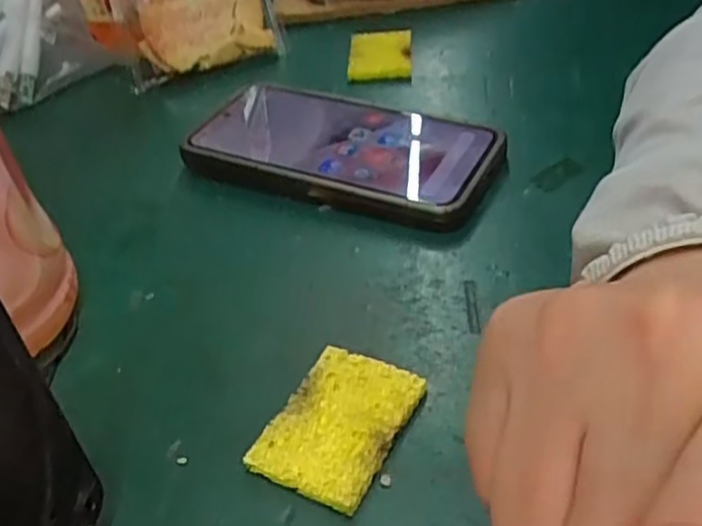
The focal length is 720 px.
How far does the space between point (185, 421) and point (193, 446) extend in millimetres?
11

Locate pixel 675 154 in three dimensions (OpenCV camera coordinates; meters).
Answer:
(0.100, -0.034, 0.223)

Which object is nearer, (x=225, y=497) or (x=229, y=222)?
(x=225, y=497)

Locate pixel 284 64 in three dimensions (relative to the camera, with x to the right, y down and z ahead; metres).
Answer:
(-0.044, -0.131, 0.476)

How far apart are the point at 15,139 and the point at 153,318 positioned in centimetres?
19.9

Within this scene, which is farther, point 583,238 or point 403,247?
point 403,247

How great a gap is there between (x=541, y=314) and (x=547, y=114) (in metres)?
0.253

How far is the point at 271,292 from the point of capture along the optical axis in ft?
0.991

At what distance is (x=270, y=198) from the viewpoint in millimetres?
355

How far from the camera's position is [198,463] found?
0.803 ft

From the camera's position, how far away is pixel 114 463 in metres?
0.247

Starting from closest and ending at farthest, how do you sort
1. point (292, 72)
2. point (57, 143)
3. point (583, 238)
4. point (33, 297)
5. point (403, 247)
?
point (583, 238) → point (33, 297) → point (403, 247) → point (57, 143) → point (292, 72)

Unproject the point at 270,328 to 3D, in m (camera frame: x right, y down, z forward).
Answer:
(-0.032, 0.026, 0.286)

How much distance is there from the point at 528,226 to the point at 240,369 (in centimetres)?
14.3

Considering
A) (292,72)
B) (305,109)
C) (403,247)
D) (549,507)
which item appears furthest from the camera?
(292,72)

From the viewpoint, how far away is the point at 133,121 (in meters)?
0.436

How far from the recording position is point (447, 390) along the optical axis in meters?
0.255

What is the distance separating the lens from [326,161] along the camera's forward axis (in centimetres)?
34.9

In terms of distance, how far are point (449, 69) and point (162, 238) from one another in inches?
8.17

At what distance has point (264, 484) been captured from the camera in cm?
23.5

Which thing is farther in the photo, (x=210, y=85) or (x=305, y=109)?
(x=210, y=85)

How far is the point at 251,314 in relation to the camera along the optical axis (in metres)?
0.294

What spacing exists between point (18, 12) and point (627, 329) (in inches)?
17.16
